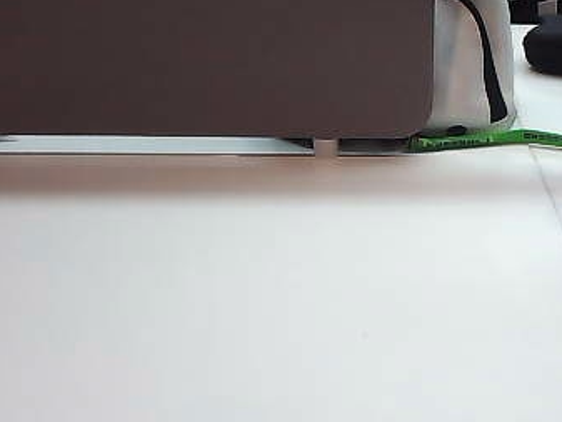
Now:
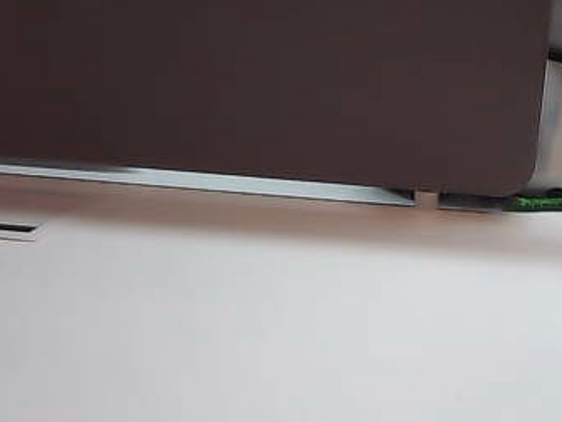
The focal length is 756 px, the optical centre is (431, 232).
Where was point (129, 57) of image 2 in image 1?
out of view
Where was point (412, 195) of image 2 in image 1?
[311, 144]
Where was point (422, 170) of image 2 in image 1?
[319, 117]
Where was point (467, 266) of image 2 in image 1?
[371, 209]
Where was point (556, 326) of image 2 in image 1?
[461, 260]
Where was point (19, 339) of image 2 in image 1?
out of view
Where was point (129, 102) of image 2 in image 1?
out of view
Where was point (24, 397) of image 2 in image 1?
out of view
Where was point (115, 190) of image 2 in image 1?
out of view
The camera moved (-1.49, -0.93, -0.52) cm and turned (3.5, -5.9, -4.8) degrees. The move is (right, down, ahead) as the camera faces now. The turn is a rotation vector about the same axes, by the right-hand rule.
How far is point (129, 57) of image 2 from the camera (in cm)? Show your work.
Same point in image 1: out of view, so can't triangulate
Depth ≈ 70.3 cm
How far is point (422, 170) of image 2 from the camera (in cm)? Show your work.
Same point in image 1: (319, 117)
Lens distortion: small
Without the rotation = (319, 117) rotated by (-3.5, 5.9, 4.8) degrees = (406, 159)
Disparity in x = 406 - 422 = -16 px
Pixels from centre = 406 - 431 = -25 px
Depth = (focal length * move right - pixels from centre * move ahead) / disparity = (756 * (-1.49) - (-25) * (-0.52)) / (-16) = (-1126.44 - 13) / (-16) = -1139.44 / (-16) = 71.2 cm
